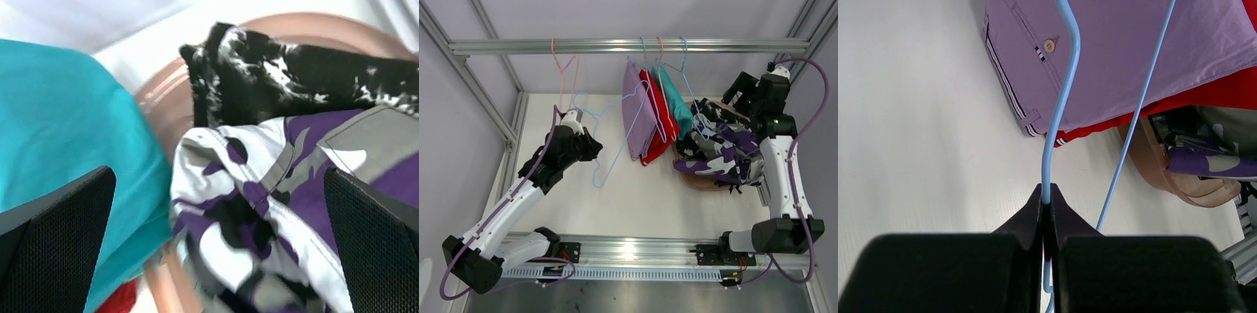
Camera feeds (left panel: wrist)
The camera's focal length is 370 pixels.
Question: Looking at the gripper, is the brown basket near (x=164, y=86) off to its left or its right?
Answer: left

